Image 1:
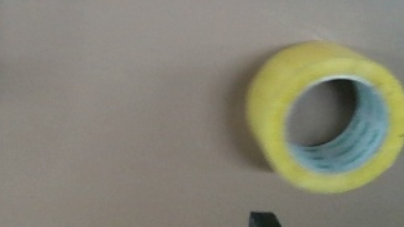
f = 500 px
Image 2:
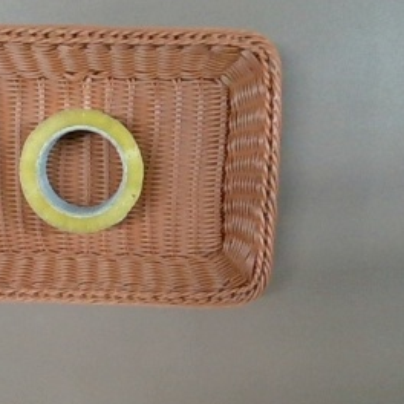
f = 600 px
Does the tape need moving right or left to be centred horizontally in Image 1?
Left.
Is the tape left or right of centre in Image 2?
Left.
